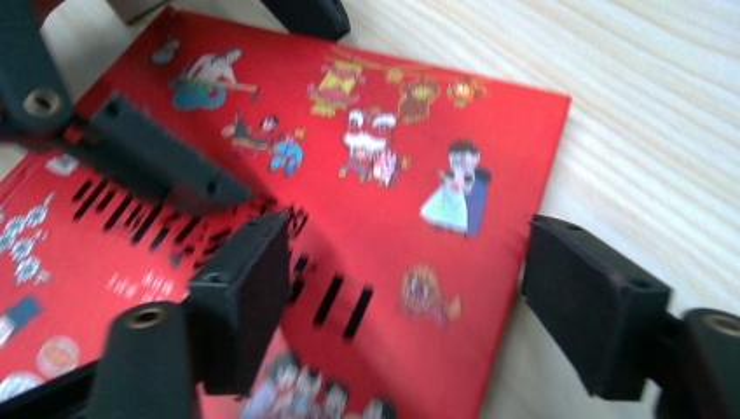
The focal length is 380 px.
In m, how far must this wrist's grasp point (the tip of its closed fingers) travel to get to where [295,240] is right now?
0.031

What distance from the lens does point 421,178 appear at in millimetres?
117

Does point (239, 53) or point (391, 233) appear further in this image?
point (239, 53)

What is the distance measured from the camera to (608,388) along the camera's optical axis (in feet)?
0.211

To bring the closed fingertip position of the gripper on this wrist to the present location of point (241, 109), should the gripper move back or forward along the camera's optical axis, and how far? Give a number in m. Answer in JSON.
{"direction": "forward", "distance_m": 0.026}

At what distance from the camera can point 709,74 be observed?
0.134 m

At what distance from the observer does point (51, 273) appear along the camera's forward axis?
0.118m

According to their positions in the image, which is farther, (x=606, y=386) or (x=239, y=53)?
(x=239, y=53)

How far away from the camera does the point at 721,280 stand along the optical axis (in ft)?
0.343

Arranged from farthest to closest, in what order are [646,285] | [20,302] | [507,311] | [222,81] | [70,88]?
[70,88] > [222,81] > [20,302] > [507,311] > [646,285]

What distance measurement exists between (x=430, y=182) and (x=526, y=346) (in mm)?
53

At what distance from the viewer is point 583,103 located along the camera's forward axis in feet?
0.443

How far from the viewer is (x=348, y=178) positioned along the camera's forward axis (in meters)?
0.120

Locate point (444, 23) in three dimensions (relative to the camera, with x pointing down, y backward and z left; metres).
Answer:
(-0.079, -0.161, -0.032)

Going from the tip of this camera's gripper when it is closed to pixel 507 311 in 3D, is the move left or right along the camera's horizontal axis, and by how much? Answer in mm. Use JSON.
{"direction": "right", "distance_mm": 25}

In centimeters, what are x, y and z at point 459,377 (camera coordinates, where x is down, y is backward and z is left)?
(4.1, -9.2, -2.2)

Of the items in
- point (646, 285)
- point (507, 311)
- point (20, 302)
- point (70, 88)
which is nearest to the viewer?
point (646, 285)

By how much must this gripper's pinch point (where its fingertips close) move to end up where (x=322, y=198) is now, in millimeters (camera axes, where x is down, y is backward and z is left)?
(-10, -6, 24)

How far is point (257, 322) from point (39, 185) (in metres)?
0.119

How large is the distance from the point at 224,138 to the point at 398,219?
70 millimetres

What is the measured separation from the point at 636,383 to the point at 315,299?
0.070 m

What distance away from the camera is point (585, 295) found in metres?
0.069

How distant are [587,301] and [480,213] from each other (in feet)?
0.146

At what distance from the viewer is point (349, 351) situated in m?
0.097

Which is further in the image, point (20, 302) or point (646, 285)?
point (20, 302)

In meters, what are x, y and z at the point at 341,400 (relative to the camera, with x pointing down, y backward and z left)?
(0.047, -0.092, 0.007)

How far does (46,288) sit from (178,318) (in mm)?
90
